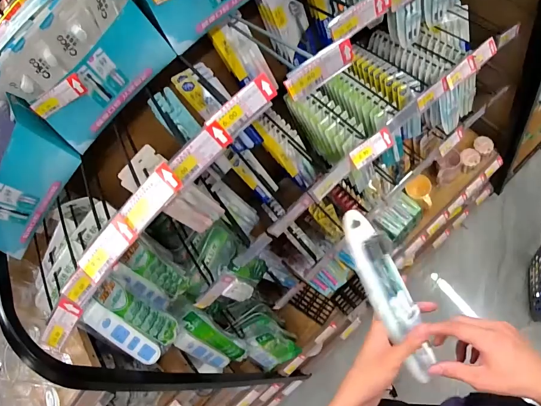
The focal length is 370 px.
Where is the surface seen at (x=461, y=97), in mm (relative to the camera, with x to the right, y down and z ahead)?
(478, -287, 838)

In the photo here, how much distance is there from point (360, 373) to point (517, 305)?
4.408 ft

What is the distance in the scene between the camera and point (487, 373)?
12.36 inches

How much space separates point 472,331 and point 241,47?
60.3cm

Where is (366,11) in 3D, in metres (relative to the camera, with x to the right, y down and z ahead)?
(0.113, -0.267, 0.450)

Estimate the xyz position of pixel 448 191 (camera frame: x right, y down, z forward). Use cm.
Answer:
(64.0, -4.9, 122.4)

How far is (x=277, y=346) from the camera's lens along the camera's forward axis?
3.528 feet

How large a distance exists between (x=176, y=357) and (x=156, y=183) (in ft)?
1.78

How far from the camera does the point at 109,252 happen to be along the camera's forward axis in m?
0.44

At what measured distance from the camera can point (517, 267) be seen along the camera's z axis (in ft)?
4.44

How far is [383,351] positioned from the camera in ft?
1.22

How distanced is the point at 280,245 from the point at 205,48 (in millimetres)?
815

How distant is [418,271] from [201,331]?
40.00 inches

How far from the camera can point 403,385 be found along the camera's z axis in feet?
4.54

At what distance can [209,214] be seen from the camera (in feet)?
2.26

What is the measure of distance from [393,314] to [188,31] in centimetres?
50.4

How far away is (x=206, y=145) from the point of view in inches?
17.81

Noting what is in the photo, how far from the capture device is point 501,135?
1131 mm
